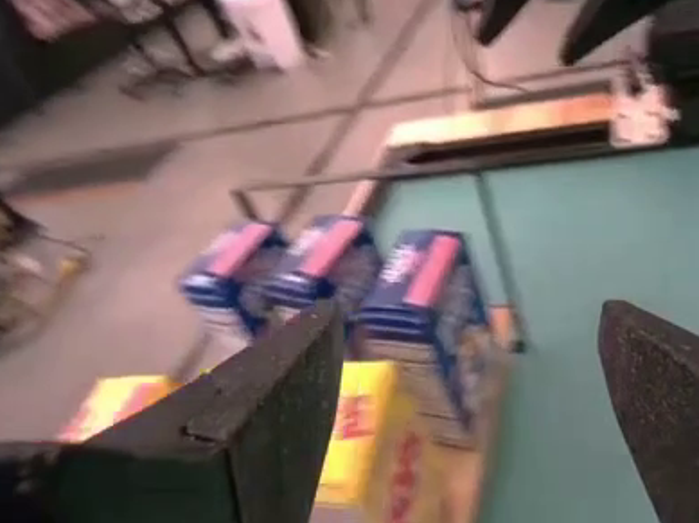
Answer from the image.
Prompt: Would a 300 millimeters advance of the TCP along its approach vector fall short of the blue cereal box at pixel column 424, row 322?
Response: No.

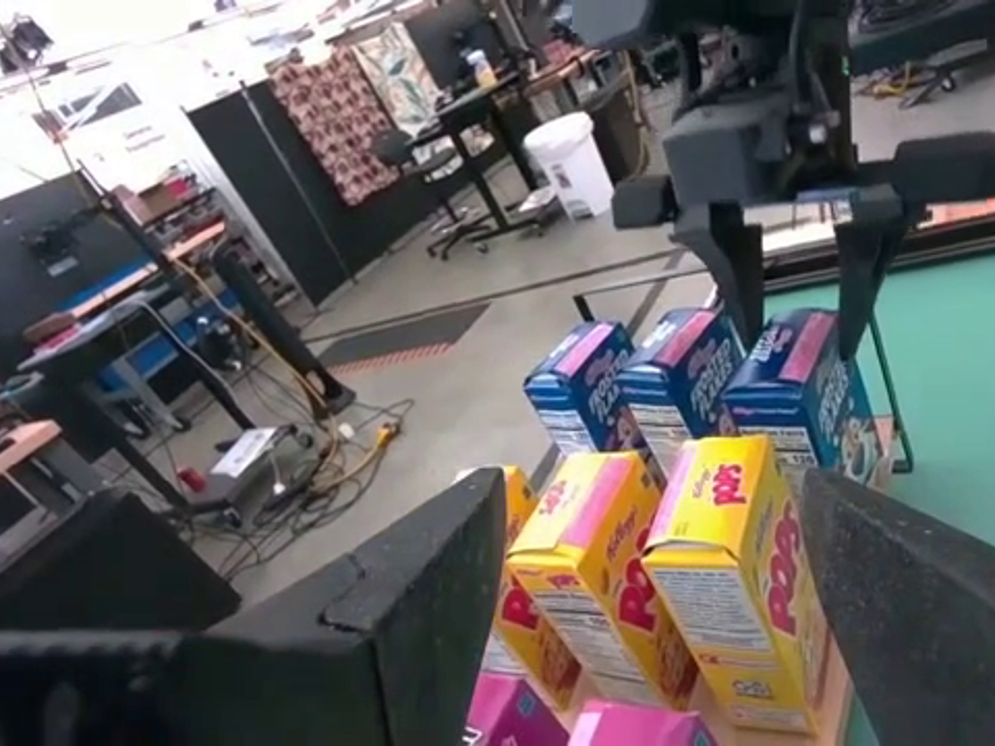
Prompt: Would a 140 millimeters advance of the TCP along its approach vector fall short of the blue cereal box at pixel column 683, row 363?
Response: Yes.

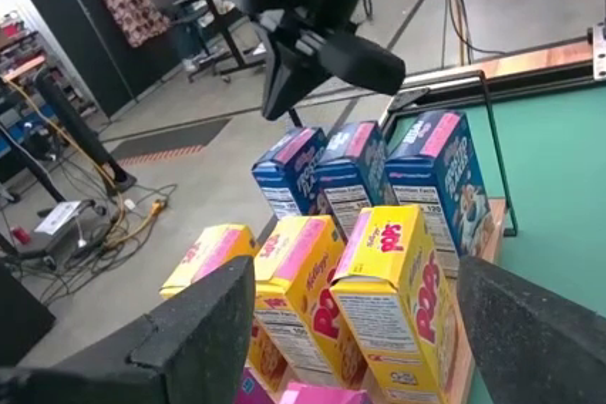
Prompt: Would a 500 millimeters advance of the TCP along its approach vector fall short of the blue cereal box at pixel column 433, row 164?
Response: No.

